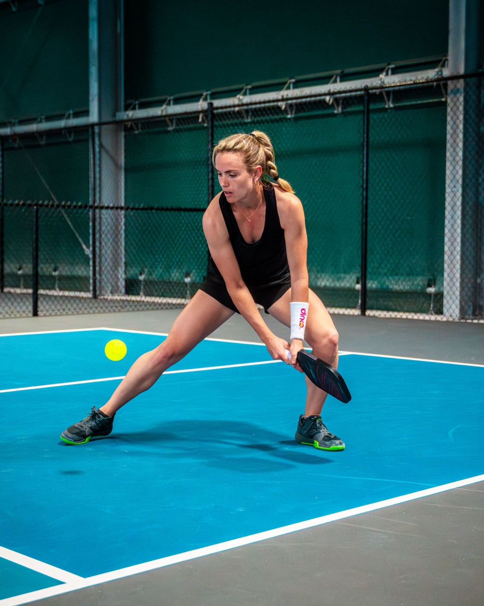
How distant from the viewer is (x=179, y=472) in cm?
351

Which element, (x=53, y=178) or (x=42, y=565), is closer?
(x=42, y=565)

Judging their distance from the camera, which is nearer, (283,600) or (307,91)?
(283,600)

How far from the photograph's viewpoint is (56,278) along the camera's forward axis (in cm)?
1548

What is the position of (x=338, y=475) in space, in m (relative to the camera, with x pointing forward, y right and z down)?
(3.44, 0.39, 0.69)

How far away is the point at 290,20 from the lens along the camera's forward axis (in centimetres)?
1200

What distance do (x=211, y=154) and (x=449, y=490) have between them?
370 inches

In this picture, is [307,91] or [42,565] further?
[307,91]

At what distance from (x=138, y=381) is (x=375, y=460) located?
1.18 metres

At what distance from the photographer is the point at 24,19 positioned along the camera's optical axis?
16.2 metres

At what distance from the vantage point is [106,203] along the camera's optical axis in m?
14.4

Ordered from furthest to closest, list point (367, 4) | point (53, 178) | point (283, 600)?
point (53, 178), point (367, 4), point (283, 600)

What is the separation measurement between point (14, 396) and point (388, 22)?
763 cm

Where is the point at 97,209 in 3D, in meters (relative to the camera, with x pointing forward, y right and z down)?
(13.97, -2.36, -1.52)

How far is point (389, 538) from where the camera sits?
266 cm

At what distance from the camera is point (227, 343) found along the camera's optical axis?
314 inches

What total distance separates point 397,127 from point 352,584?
9251mm

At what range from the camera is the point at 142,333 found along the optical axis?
8688mm

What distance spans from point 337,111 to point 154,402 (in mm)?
7322

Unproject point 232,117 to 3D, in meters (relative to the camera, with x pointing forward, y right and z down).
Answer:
(12.77, -0.15, -2.77)

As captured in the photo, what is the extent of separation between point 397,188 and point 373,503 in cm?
826

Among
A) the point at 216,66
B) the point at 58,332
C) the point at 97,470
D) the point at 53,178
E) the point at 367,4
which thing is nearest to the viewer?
the point at 97,470

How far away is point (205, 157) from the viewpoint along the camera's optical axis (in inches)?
517
